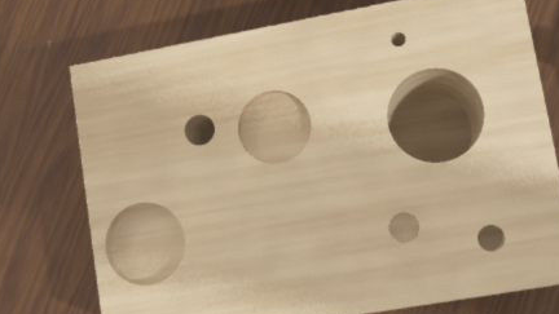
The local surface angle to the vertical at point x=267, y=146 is 90 deg.
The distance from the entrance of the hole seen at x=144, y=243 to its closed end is 0.7 cm.
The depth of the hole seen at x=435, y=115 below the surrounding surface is 5.4 cm.
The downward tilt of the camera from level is 78 deg.
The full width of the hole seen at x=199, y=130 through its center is 1.4 cm.
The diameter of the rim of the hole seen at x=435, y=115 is 4.2 cm.
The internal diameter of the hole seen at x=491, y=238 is 1.1 cm.
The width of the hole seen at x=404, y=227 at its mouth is 1.3 cm.
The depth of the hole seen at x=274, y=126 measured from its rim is 0.6 cm.
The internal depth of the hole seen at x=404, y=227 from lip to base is 0.4 cm.
